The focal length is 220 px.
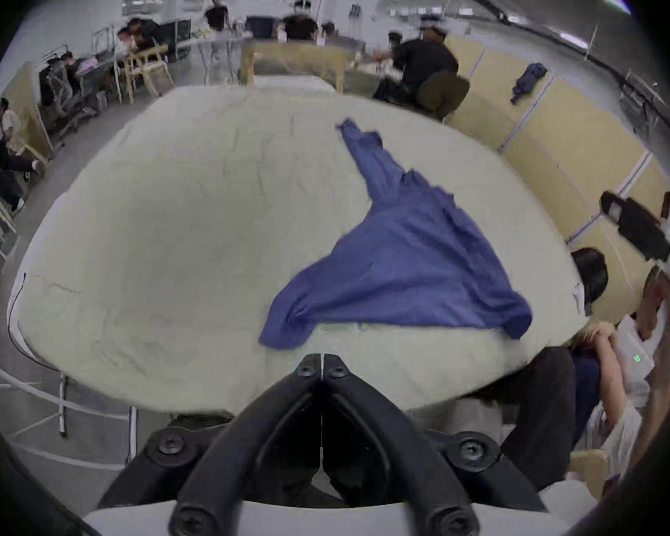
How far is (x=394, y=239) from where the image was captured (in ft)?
1.31

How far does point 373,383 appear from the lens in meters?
0.27

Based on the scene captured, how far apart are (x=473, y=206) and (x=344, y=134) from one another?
0.43 meters

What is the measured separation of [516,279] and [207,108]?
1070 millimetres

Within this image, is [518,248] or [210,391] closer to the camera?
[210,391]

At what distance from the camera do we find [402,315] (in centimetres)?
31.3

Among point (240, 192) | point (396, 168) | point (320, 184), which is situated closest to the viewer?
point (240, 192)

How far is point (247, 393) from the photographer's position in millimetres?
228

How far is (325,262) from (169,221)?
0.28 metres

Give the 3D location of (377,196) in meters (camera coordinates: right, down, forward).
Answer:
(0.093, -0.151, 0.447)

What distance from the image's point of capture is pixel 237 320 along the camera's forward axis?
268 millimetres

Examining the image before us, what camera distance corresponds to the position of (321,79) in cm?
103.9

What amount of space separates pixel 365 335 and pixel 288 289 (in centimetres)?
12.5

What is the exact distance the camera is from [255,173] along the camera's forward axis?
15.85 inches

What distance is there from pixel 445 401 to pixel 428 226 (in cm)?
33.8

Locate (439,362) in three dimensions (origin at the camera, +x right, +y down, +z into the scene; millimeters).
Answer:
(165, 150, 302)

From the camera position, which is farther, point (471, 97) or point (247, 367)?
point (471, 97)

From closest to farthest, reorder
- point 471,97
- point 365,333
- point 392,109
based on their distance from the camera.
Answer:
1. point 365,333
2. point 392,109
3. point 471,97

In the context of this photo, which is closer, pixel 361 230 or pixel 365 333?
pixel 365 333

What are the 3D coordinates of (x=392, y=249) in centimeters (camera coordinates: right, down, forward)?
(10.5, -3.3, 38.6)

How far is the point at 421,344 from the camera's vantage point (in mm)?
311

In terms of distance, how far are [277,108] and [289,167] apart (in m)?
0.36

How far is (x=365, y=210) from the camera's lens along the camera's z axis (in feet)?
1.38
